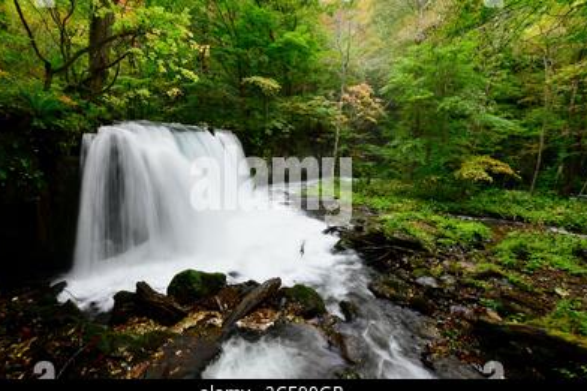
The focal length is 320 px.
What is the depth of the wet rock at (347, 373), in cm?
354.3
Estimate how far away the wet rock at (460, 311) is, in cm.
471.9
